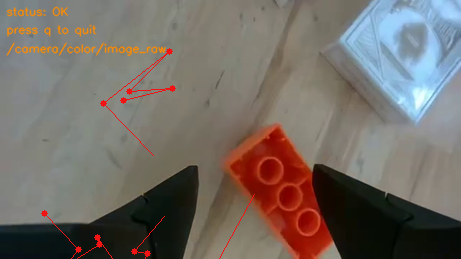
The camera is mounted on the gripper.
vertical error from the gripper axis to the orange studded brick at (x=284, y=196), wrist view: Down by 1.1 cm.
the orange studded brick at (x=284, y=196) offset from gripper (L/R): Right by 1.4 cm.
